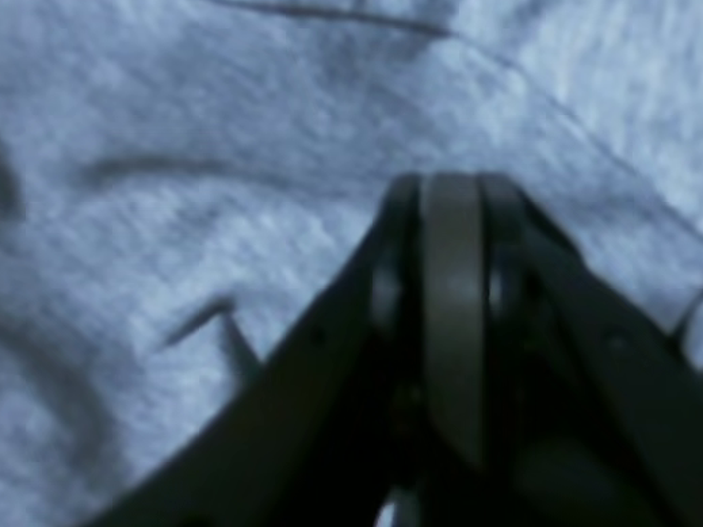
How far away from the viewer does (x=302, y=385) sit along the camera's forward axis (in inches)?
3.05

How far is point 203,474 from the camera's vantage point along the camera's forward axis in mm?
66

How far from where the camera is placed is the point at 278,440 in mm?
69

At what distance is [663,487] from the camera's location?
5.9cm
